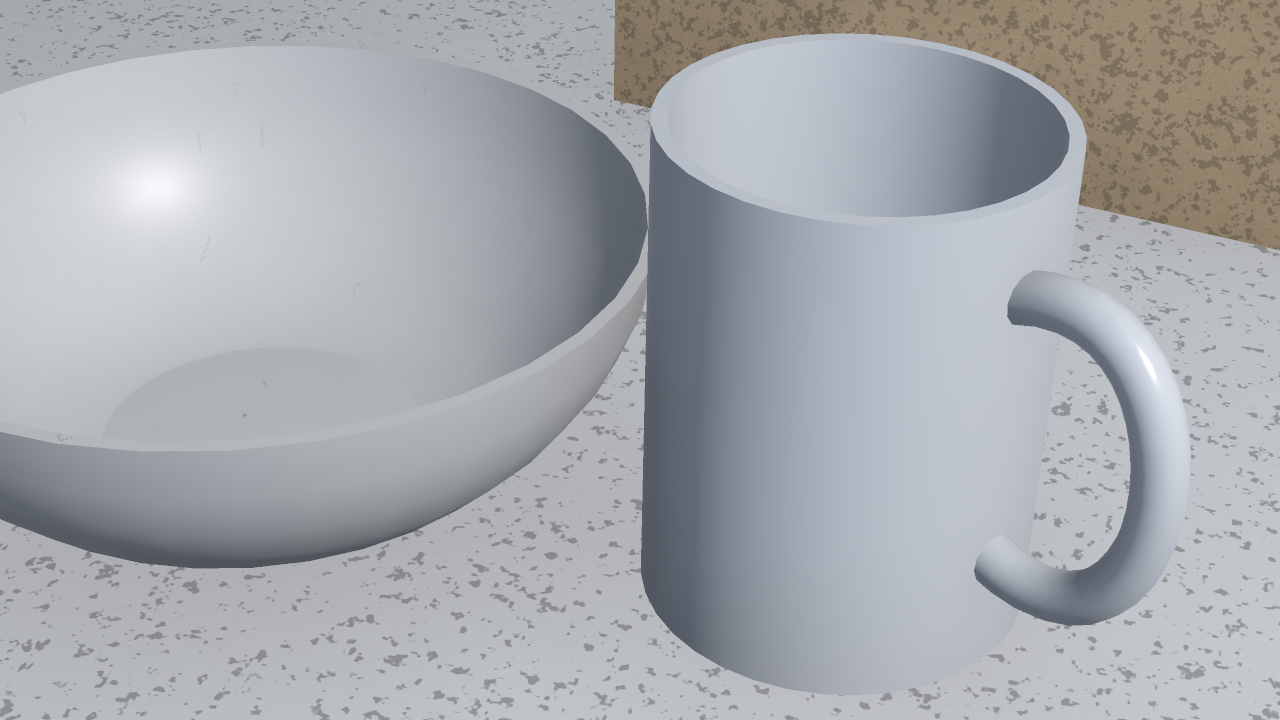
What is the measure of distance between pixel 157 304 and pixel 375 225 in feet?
0.178

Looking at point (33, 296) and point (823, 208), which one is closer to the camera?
point (823, 208)

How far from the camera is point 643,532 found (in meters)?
0.429

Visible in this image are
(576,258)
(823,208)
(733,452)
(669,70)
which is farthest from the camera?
(669,70)

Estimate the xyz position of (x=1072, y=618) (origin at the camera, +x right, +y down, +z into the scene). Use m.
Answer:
(0.077, 0.046, 0.386)

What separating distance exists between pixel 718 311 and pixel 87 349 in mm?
181

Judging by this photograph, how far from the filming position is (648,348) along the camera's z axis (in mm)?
405

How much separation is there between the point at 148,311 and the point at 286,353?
35 mm

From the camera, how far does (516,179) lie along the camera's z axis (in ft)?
1.643

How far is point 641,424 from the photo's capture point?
1.583 feet

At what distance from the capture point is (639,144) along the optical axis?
600 millimetres

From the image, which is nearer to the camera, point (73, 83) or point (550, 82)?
point (73, 83)

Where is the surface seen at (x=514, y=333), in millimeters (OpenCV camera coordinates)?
(-28, -6, 487)

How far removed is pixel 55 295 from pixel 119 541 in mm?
116

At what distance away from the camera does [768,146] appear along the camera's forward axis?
424 mm

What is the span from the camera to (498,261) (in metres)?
0.499

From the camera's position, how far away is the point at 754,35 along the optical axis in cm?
59.3
